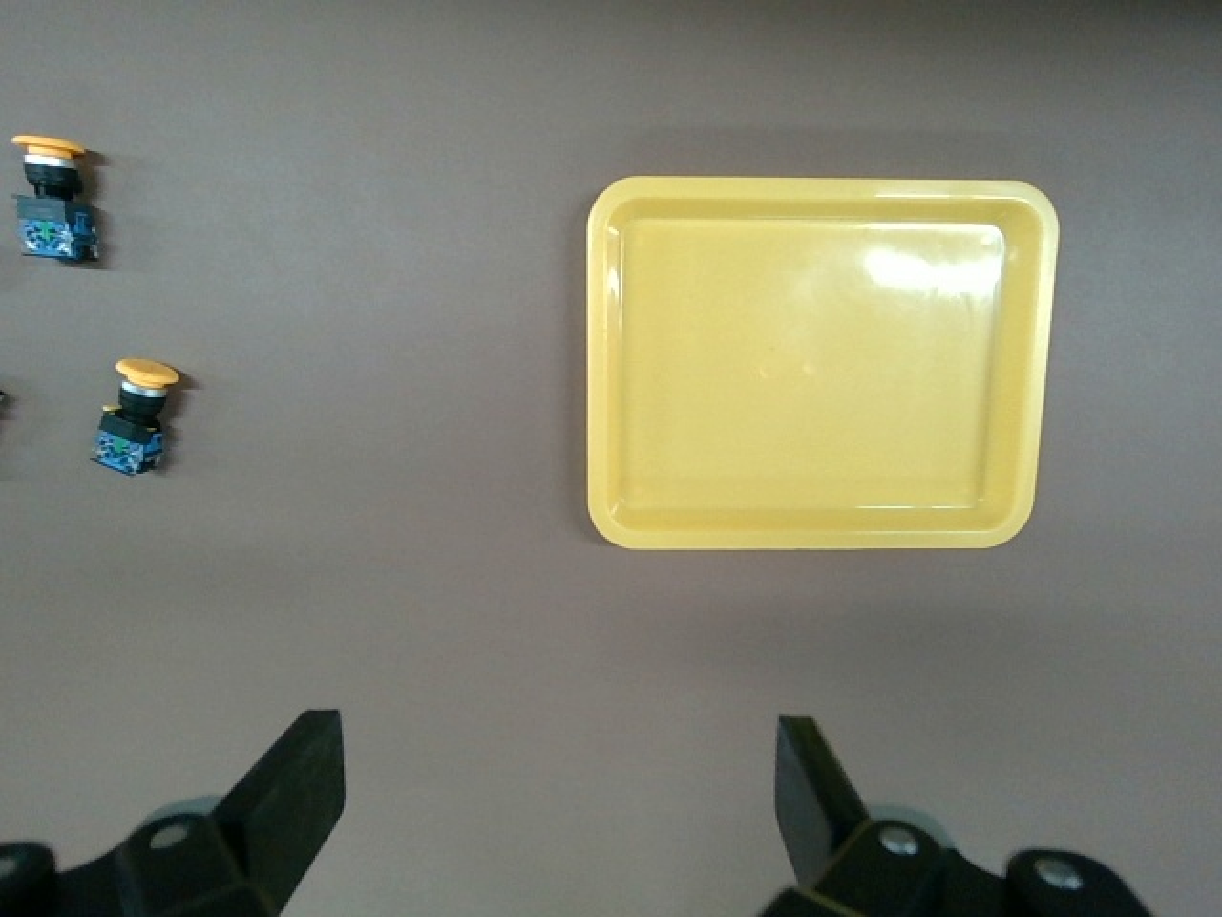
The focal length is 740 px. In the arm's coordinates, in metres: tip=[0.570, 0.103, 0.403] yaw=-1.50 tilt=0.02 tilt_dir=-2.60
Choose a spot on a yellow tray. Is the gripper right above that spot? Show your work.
Yellow tray: pixel (821, 348)
Spot straight below the gripper: (592, 476)
Error right in the image ≈ 0.174 m
Error up in the image ≈ 0.090 m
Image right, in the arm's axes = (cos(yaw), sin(yaw)) = (cos(-1.50), sin(-1.50)) = (0.071, -0.997)
Image up, in the arm's axes = (-sin(yaw), cos(yaw)) = (0.997, 0.071)
Move = error right × image right + error up × image up = 0.174 × (0.071, -0.997) + 0.090 × (0.997, 0.071) = (0.102, -0.167) m
New position = tip + move = (0.570, 0.103) + (0.102, -0.167) = (0.672, -0.064) m
Distance to move = √(0.102² + (-0.167)²) = 0.196 m
Lined up (within 0.02 m)? 0.196 ≥ 0.02, so no
